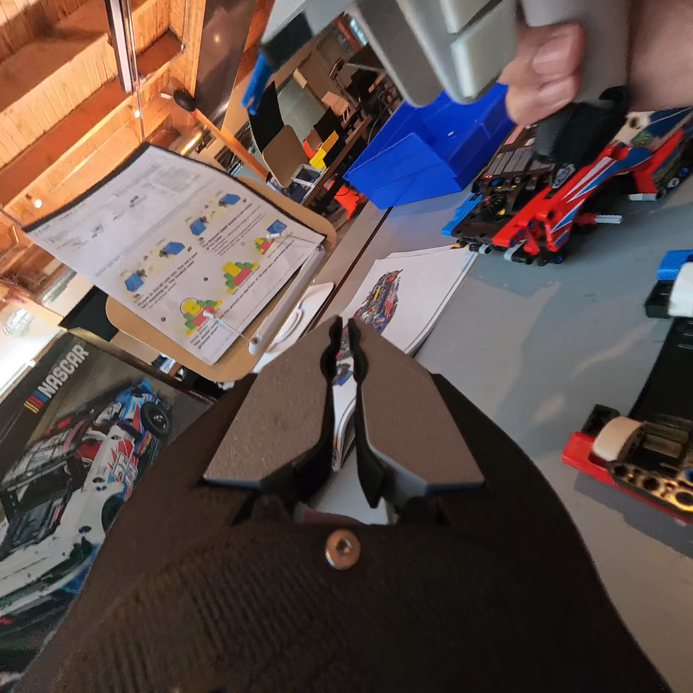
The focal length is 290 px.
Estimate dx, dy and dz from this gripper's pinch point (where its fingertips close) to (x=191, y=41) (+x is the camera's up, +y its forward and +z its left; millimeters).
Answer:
(4781, 4417, 2436)

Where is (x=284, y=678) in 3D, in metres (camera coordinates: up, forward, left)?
(-0.043, 0.038, 0.008)

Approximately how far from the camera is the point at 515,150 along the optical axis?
226mm

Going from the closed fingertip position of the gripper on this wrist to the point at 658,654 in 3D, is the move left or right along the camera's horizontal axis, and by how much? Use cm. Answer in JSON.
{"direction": "right", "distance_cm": 10.3}

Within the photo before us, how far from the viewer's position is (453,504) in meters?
0.06

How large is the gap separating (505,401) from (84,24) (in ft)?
18.38

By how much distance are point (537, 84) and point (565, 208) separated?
3.38 inches

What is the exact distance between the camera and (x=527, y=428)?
0.17 m

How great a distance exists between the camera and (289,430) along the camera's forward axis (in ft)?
0.25

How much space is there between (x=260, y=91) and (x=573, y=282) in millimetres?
214

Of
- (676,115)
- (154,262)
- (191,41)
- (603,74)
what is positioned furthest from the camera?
(191,41)

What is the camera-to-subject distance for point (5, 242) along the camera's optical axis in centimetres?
460.9

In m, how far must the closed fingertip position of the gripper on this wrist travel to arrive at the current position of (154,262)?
0.44

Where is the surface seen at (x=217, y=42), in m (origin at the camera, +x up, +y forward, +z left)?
(4.602, 4.406, 1.950)

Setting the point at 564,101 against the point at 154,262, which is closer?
the point at 564,101

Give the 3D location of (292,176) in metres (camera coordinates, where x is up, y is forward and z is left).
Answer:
(1.101, 1.880, 0.349)

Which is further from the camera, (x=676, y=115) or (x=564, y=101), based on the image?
(x=676, y=115)

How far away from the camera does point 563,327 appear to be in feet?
0.61

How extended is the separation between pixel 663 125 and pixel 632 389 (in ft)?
0.55

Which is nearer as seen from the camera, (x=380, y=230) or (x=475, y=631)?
(x=475, y=631)

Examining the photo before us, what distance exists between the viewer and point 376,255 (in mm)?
491

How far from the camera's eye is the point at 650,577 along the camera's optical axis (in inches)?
4.17

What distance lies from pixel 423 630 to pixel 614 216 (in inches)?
9.64

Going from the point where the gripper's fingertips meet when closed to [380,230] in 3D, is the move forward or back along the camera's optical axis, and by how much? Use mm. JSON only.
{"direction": "forward", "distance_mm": 405}

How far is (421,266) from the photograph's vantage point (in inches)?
14.04

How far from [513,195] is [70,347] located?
0.52 m

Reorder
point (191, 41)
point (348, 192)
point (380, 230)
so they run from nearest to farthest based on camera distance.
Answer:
point (380, 230) < point (348, 192) < point (191, 41)
